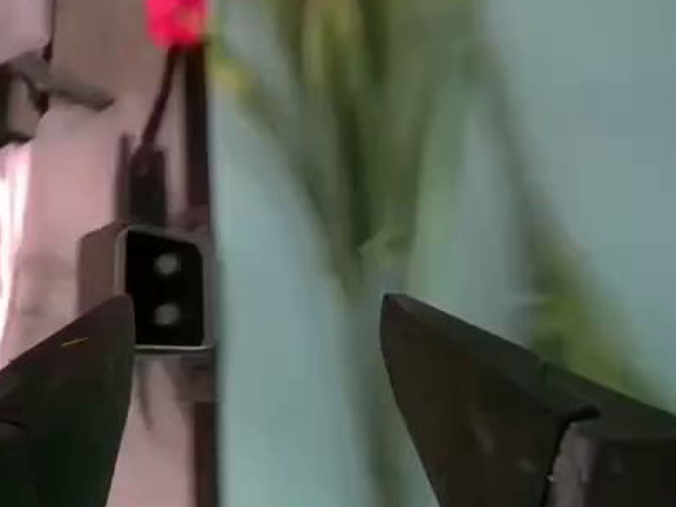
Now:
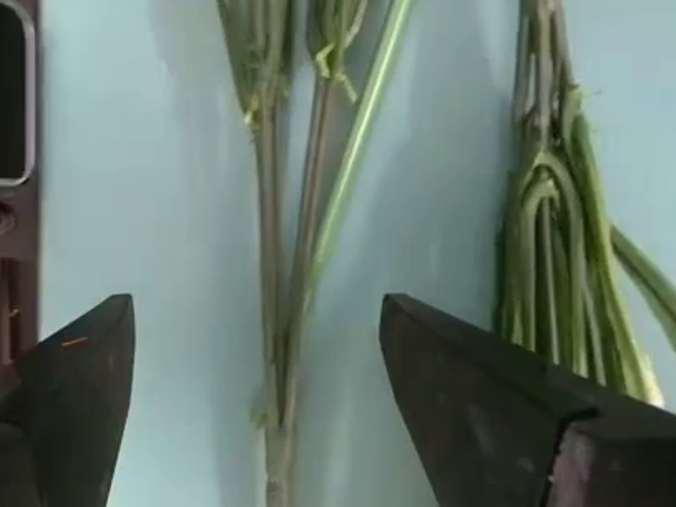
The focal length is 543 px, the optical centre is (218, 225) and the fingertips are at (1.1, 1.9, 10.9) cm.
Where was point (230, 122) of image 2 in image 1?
[331, 294]
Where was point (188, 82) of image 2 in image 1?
[309, 277]
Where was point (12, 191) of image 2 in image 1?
[204, 359]
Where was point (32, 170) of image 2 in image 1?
[213, 342]
